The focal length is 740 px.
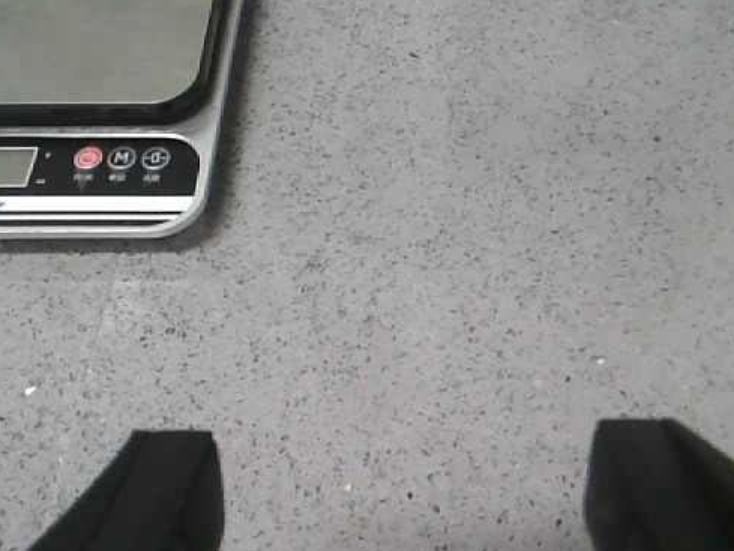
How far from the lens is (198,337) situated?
0.987 ft

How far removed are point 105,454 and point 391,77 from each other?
0.725 feet

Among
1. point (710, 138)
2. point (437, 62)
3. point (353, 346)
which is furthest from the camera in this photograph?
point (437, 62)

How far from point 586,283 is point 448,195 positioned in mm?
73

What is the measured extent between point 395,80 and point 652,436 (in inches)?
11.85

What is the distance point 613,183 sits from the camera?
33.1 cm

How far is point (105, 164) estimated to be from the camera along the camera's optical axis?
323 millimetres

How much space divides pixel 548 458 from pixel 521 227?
10.3cm

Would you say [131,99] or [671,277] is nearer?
[671,277]

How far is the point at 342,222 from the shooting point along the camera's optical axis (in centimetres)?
32.7

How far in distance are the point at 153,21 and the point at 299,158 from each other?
0.092 m

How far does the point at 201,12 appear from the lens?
351mm

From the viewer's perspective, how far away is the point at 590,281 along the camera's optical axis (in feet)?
1.001

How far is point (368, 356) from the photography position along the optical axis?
0.292 m

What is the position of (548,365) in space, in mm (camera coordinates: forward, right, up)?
(286, 71, -35)

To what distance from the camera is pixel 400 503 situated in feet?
0.857

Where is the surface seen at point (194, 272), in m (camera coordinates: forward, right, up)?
(0.317, -0.073, 0.001)

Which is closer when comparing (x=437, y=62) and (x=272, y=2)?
(x=437, y=62)

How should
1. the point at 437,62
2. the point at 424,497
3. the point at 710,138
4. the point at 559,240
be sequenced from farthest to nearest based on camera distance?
the point at 437,62 > the point at 710,138 > the point at 559,240 > the point at 424,497

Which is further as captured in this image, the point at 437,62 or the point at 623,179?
the point at 437,62

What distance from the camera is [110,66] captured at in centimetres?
33.6

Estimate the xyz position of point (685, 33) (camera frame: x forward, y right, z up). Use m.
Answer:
(0.380, 0.164, 0.124)

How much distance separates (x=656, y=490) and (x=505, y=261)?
227 mm
